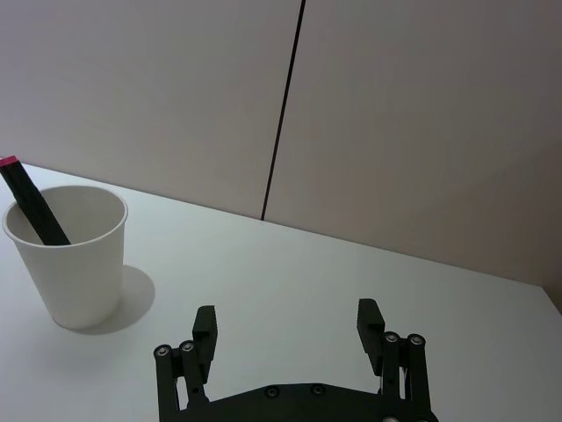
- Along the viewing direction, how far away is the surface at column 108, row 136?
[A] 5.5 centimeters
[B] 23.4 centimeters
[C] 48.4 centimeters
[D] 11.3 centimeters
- C
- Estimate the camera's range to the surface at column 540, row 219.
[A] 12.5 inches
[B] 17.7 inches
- B
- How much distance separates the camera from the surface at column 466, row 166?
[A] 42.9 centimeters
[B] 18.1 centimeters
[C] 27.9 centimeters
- A
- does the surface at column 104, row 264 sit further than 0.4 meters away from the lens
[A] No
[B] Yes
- A
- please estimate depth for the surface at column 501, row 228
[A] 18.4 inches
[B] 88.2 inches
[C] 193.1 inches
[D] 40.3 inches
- A
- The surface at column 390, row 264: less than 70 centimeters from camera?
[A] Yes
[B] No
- A
